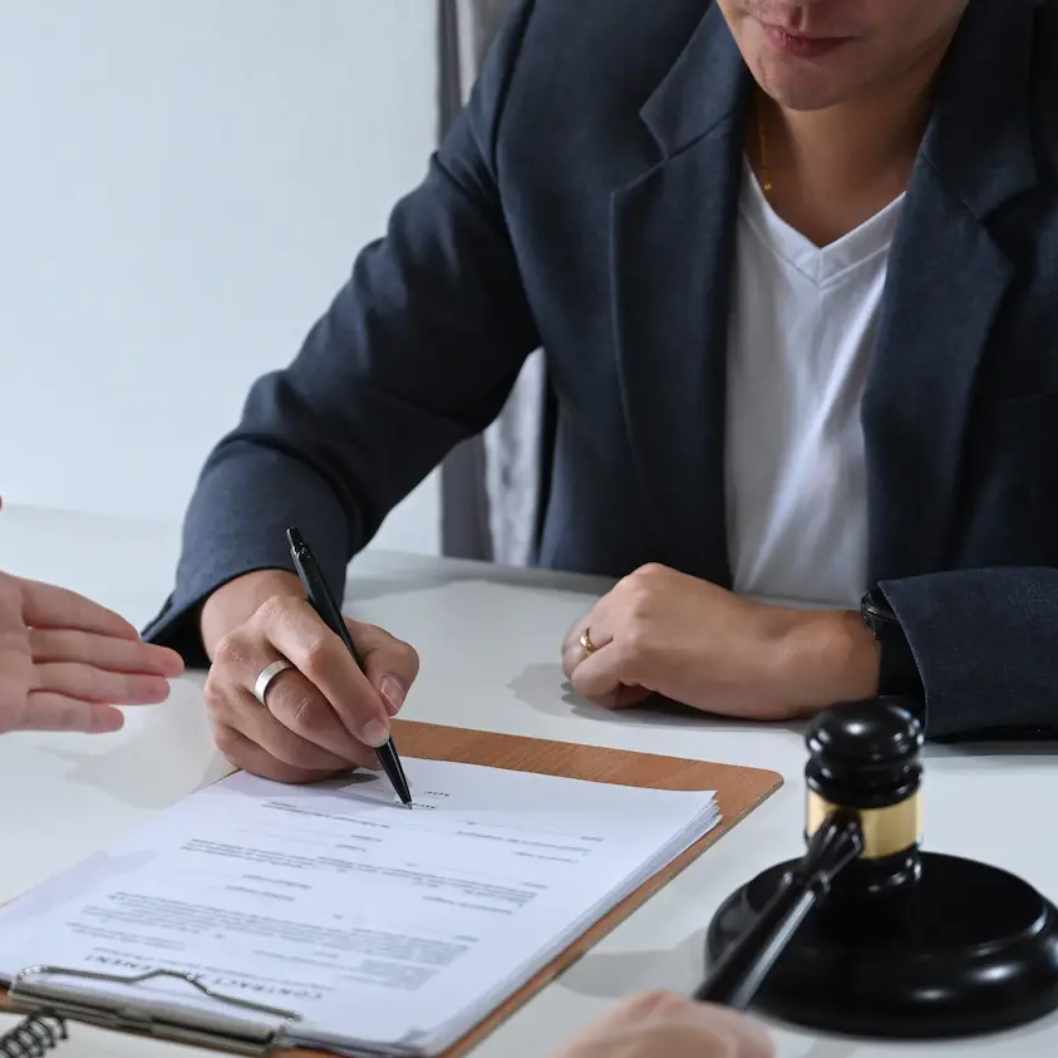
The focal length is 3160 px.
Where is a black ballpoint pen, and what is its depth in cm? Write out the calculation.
Pixel: (343, 631)
Opposite edges: (291, 530), (412, 806)
Size in pixels = √((412 - 291)² + (806 - 530)²) = 301 px
True size ≈ 12.2 cm
Depth = focal length · true size / size in pixels = 3160 · 12.2 / 301 = 128.1 cm
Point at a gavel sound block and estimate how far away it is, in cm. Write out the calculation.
Pixel: (885, 910)
Opposite edges: (810, 850), (1032, 1019)
Size in pixels = √((1032 - 810)² + (1019 - 850)²) = 279 px
True size ≈ 9.2 cm
Depth = focal length · true size / size in pixels = 3160 · 9.2 / 279 = 104.2 cm
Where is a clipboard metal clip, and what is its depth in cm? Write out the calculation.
Pixel: (148, 1012)
Opposite edges: (9, 985), (299, 1019)
Size in pixels = √((299 - 9)² + (1019 - 985)²) = 292 px
True size ≈ 9.5 cm
Depth = focal length · true size / size in pixels = 3160 · 9.5 / 292 = 102.8 cm
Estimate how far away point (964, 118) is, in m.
1.450
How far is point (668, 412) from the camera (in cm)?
154.8
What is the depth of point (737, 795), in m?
1.206
